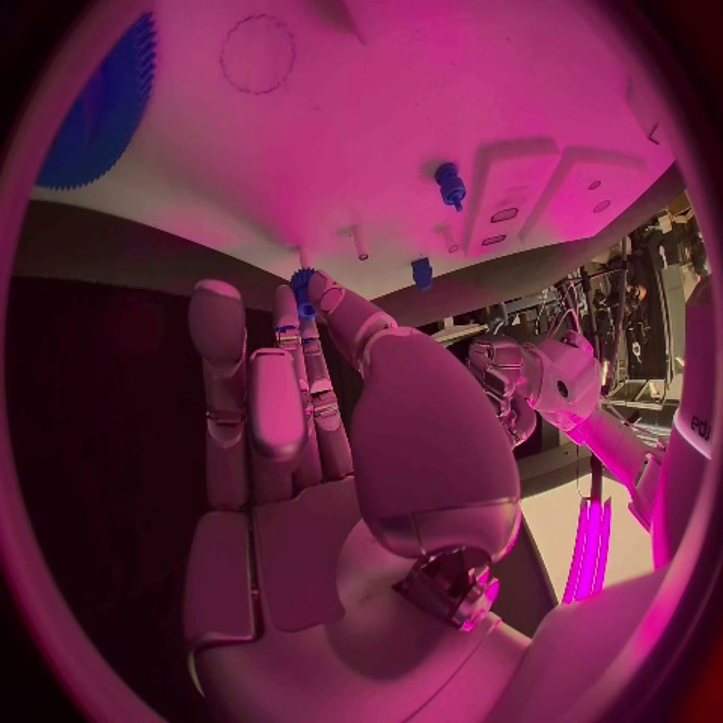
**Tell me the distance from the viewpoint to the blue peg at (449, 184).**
8.4 cm

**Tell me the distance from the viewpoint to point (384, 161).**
7.9 cm

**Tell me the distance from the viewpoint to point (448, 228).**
13.9 cm

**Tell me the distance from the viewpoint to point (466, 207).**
11.5 cm

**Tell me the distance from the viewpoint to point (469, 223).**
13.1 cm

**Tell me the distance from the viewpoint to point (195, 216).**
7.3 cm

